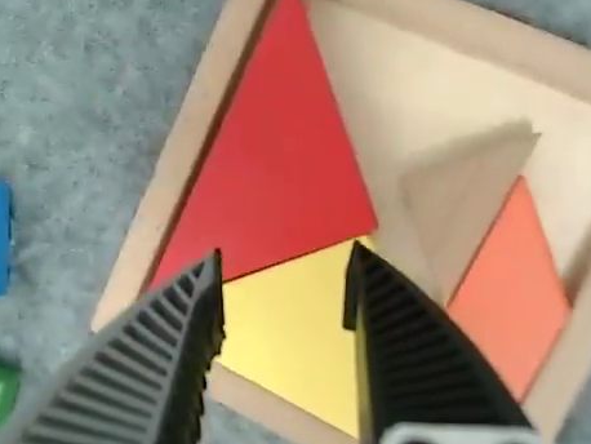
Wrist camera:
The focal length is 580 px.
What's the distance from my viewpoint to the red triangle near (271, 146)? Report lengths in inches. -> 6.1in.
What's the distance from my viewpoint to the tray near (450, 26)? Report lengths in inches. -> 5.7in.
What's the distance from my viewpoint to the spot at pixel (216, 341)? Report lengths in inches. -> 4.6in.
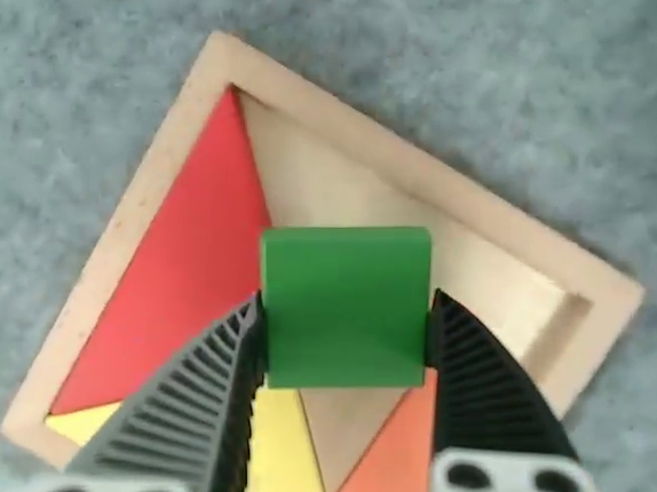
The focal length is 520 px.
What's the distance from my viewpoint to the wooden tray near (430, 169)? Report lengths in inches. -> 4.9in.
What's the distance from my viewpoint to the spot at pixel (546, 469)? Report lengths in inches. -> 2.9in.
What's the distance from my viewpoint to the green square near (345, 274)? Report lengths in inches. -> 4.5in.
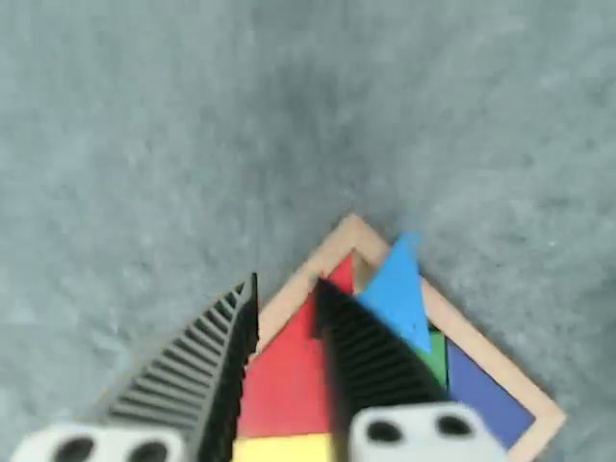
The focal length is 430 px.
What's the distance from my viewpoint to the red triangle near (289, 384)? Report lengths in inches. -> 6.7in.
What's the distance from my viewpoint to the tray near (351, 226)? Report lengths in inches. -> 6.7in.
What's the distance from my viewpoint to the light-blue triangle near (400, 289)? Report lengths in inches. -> 6.6in.
